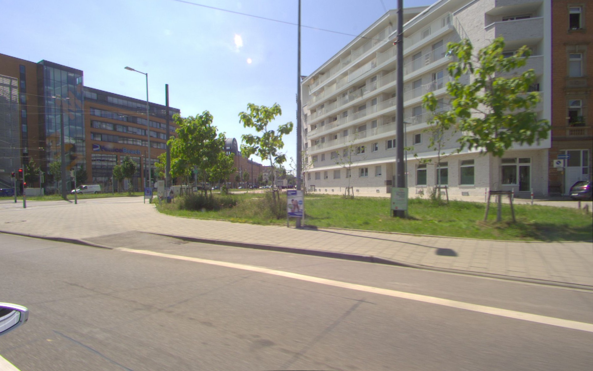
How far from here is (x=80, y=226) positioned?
11766 millimetres

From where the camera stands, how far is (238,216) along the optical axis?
12985mm

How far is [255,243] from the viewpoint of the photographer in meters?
8.19

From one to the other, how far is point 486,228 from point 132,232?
11.7 meters

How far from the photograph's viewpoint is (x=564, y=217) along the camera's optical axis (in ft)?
39.5

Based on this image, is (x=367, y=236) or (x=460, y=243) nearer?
(x=460, y=243)

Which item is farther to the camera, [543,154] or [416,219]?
[543,154]

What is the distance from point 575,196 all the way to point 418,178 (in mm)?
14252

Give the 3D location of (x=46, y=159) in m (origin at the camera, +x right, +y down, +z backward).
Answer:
(-59.38, -7.24, -71.98)

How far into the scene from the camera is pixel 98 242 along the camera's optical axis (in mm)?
9005

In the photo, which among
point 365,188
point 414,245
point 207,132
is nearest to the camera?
point 414,245

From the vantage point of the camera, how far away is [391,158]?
1447 inches

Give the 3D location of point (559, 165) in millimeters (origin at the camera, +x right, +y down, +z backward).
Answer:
(20007, -1845, -23141)

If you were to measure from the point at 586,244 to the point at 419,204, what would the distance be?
11.0 m

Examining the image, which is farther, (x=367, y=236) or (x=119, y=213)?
(x=119, y=213)

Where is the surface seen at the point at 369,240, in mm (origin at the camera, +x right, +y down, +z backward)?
(1979, 1283, -8257)

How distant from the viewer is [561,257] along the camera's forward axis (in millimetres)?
6229

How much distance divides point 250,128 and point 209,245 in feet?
24.8

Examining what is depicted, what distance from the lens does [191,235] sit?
32.1 feet

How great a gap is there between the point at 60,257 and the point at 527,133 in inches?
481

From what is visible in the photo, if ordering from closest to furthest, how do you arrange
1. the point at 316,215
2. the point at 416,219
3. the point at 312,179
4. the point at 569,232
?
the point at 569,232 → the point at 416,219 → the point at 316,215 → the point at 312,179

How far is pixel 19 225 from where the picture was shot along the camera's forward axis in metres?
12.8

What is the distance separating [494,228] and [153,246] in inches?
396
